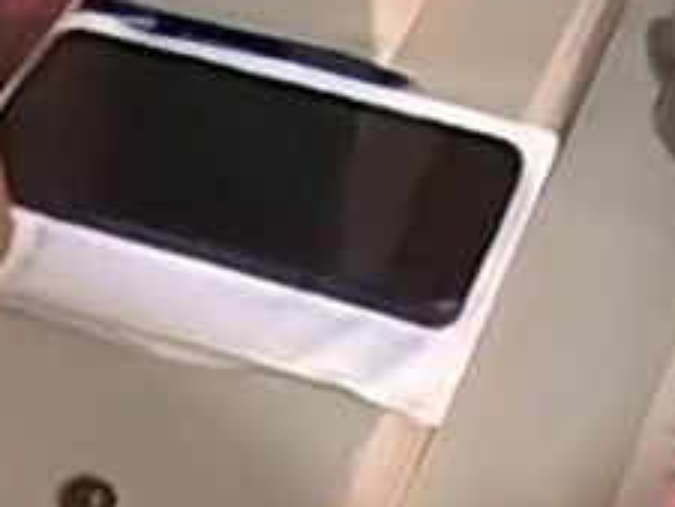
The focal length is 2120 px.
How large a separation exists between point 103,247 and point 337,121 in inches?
3.72

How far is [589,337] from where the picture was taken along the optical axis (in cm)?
73.0

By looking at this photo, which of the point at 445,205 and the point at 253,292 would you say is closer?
the point at 253,292

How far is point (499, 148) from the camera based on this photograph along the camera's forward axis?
26.75 inches

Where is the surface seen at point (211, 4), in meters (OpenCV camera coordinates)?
(-0.044, -0.088, 0.745)

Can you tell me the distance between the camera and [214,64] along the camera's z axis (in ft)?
2.311

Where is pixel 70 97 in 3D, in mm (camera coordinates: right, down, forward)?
(-94, -55, 742)

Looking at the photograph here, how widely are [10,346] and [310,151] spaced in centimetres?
14.0

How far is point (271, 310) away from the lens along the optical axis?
645 mm

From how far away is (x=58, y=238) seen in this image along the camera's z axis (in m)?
0.658

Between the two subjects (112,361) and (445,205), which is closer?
(112,361)

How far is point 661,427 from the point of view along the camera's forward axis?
0.672 metres

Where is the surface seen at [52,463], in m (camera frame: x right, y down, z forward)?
(-0.085, 0.063, 0.636)

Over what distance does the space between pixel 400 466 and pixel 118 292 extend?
0.107 metres

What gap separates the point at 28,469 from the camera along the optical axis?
63.8 cm

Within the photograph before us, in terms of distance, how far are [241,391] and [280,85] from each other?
4.87 inches

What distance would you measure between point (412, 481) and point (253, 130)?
15.3 cm

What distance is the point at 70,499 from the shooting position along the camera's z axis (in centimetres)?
58.9

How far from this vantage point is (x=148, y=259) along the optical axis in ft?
2.141

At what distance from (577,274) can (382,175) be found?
0.267 feet
